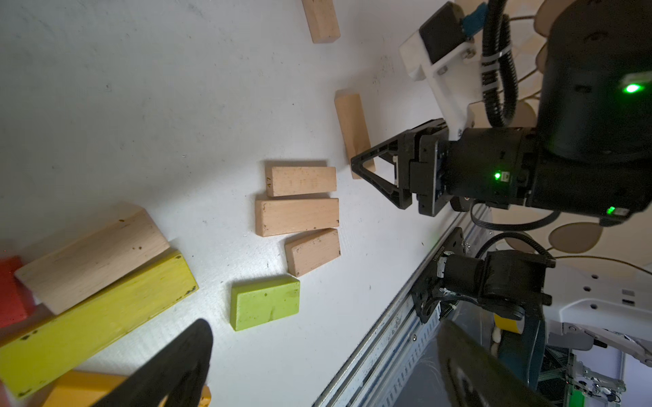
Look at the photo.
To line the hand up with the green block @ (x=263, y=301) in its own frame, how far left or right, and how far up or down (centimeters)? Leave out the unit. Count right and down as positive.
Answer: [-5.2, 6.9]
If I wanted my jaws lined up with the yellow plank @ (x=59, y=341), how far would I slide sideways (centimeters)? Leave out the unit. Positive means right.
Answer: -14.4
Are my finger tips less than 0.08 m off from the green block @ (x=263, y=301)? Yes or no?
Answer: no
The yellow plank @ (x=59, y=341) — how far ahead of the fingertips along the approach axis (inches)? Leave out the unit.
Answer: 0.6
